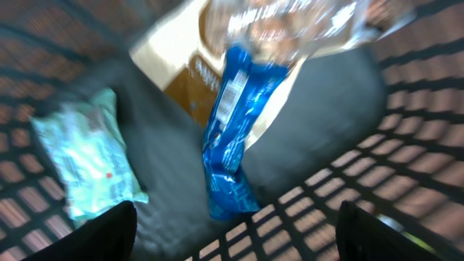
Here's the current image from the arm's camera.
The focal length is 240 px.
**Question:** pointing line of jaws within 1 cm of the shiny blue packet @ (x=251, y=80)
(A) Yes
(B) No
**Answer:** B

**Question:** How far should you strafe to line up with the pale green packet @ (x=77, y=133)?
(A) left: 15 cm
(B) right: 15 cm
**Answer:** A

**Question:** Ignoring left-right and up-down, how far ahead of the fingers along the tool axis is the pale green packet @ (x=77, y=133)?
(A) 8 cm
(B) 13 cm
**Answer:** B

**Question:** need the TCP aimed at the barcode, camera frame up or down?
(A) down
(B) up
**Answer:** B

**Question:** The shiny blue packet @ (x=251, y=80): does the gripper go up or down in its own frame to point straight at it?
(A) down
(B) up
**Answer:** B

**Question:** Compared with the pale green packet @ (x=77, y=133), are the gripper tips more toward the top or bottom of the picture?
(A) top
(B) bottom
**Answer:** B

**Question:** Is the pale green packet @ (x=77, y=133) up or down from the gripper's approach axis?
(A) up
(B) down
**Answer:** B

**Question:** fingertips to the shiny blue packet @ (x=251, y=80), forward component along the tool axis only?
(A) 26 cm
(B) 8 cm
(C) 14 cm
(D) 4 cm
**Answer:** C

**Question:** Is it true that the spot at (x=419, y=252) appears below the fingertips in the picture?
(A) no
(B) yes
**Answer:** B

